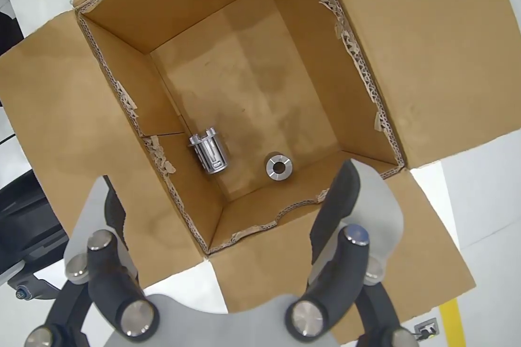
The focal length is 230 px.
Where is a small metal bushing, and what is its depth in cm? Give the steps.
Location: (278, 167)
Opposite edges: (265, 167), (292, 167)
Size in the image = 292 - 265 = 27 px
Actual size ~ 3.9 cm
Distance = focal length * actual size / size in the image = 230 * 3.9 / 27 = 33.2 cm
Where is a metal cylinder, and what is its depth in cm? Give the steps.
Location: (209, 148)
Opposite edges: (202, 136), (219, 171)
Size in the image = sqrt((219 - 202)**2 + (171 - 136)**2) = 39 px
Actual size ~ 5.9 cm
Distance = focal length * actual size / size in the image = 230 * 5.9 / 39 = 34.8 cm
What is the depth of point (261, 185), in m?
0.395
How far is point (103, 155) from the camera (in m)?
0.247
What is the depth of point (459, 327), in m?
1.023
